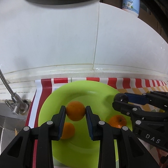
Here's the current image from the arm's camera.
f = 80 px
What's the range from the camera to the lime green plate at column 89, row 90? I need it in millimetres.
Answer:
214
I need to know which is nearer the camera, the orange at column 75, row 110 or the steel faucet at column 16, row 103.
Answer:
orange
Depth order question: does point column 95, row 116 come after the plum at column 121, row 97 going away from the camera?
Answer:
No
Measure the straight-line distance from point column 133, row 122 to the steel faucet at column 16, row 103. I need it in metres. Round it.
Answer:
0.24
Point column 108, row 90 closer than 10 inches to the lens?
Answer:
Yes
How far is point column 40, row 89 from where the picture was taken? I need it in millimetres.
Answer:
215
